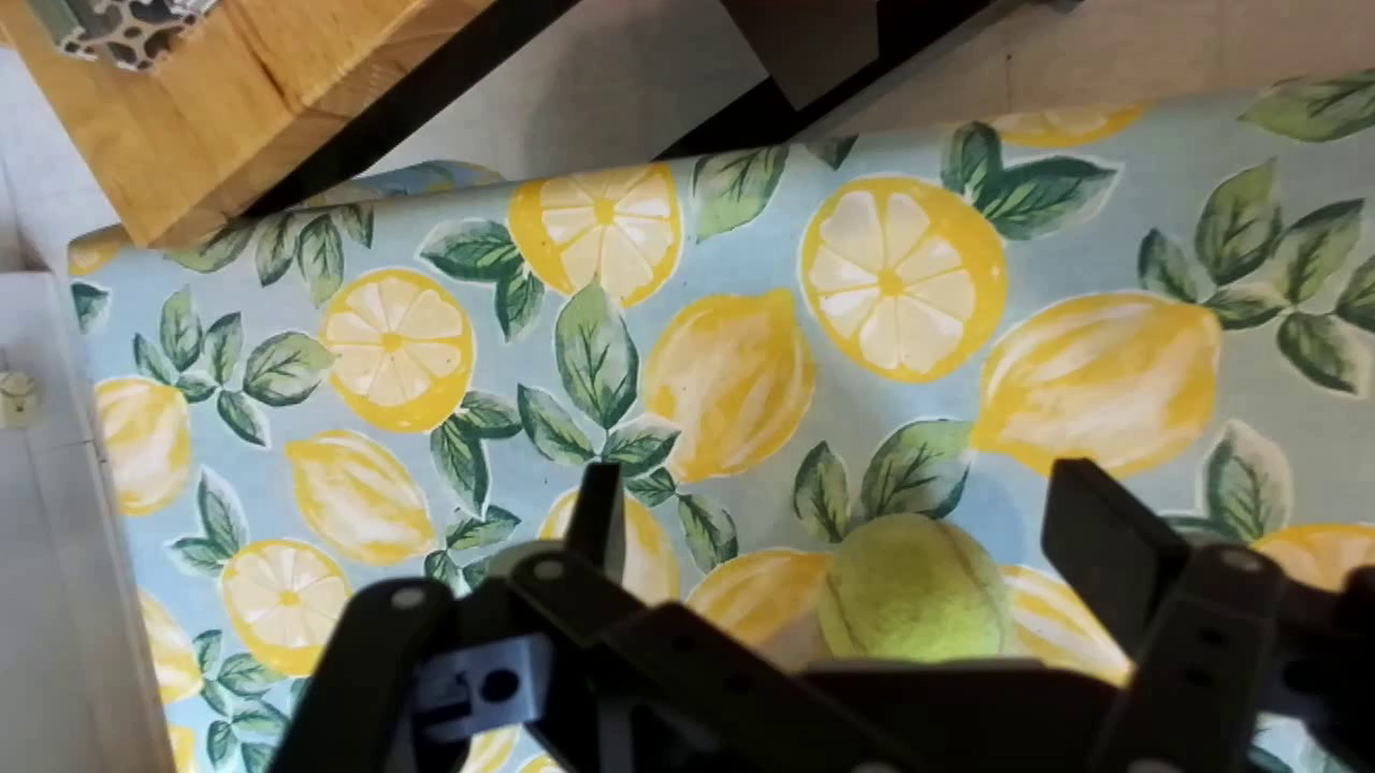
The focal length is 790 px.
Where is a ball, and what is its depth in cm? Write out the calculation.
Location: (913, 592)
Endpoints: (827, 582), (1006, 593)
Size in pixels = √((1006 − 827)² + (593 − 582)²) = 179 px
True size ≈ 5.9 cm
Depth = focal length × true size / size in pixels = 790 × 5.9 / 179 = 26.0 cm
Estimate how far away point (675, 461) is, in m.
0.334
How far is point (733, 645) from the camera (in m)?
0.091
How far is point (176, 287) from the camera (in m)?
0.389
